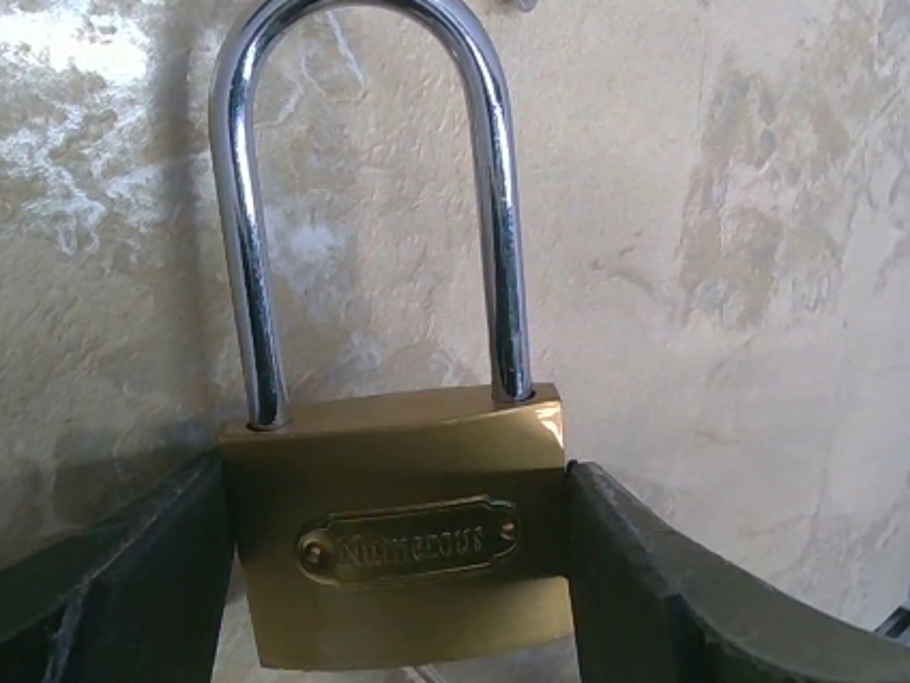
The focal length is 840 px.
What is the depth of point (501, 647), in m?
0.145
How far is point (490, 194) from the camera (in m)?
0.130
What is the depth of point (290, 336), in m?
0.157
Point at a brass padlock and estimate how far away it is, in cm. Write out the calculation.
Location: (400, 518)
Edge pixels: (239, 324), (524, 301)
Apparent span = sqrt((524 - 239)^2 + (324 - 301)^2) = 286 px
Real span: about 4.5 cm
Depth = focal length * real span / apparent span = 840 * 4.5 / 286 = 13.2 cm
